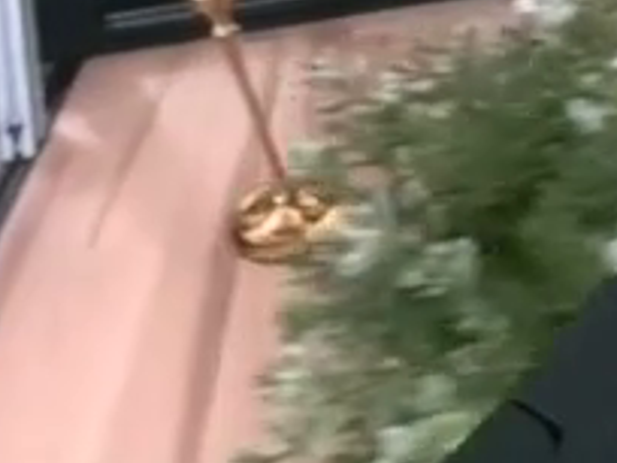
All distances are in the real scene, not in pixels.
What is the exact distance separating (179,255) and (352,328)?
32.4cm

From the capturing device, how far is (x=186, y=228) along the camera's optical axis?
0.56 meters

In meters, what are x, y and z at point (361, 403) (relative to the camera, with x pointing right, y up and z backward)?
(0.012, -0.035, -0.208)

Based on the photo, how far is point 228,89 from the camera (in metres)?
0.65

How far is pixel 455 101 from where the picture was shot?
0.746 ft

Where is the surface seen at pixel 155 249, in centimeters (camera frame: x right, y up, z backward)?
(-7.5, -0.8, -54.9)

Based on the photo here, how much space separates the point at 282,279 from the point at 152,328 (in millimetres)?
63

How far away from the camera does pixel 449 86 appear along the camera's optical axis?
0.752 ft

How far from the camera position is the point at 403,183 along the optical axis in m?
0.23

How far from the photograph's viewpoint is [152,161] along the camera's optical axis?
61.2 cm

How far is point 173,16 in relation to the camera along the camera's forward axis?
71.5 centimetres

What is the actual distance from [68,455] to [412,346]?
11.28 inches

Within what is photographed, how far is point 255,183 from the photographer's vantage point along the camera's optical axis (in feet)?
1.87

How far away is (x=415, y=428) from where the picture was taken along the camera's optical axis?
193 mm

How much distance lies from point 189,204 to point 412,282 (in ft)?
1.21

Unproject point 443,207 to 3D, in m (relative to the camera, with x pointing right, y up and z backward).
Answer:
(0.030, 0.005, -0.221)

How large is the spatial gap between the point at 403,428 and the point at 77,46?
577 mm
